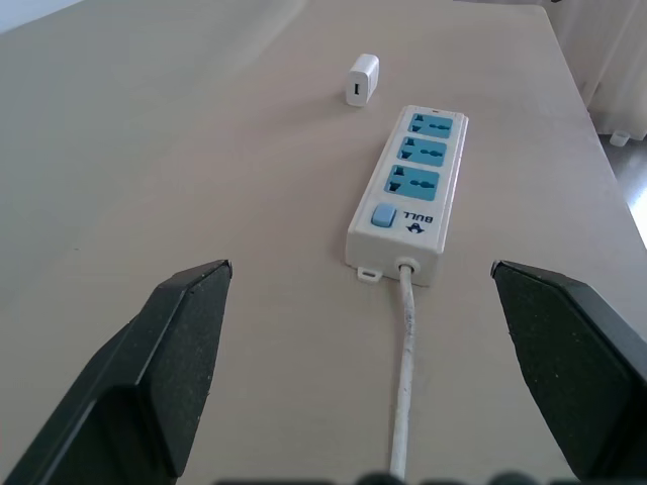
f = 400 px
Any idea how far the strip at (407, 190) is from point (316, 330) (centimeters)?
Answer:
11.0
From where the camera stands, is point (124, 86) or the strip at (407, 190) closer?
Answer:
strip at (407, 190)
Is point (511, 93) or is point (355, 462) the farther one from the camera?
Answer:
point (511, 93)
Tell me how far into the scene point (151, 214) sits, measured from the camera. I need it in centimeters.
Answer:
29.8
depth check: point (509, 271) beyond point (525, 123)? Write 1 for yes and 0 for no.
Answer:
0
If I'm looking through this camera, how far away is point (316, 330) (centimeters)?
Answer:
23.1
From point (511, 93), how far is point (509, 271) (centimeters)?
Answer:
42.0
